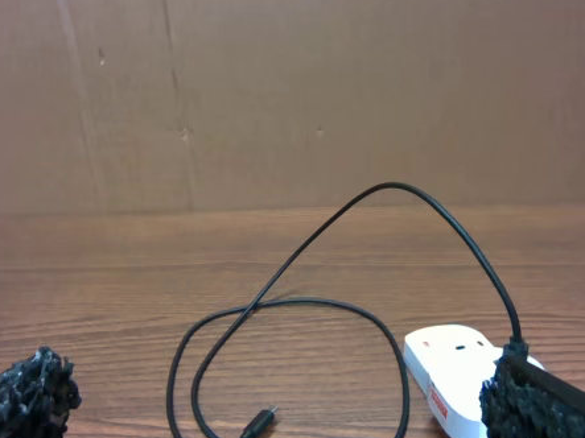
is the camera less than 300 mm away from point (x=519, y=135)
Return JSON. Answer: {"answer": false}
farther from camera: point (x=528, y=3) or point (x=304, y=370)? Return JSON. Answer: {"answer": "point (x=528, y=3)"}
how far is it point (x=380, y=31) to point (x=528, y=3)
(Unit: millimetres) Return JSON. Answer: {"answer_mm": 176}
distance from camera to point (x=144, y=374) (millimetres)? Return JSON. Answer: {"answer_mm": 348}
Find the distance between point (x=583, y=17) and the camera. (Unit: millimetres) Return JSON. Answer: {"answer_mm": 517}
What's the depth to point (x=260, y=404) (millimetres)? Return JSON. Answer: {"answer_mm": 315}
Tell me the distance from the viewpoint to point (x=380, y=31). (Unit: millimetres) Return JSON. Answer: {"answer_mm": 537}
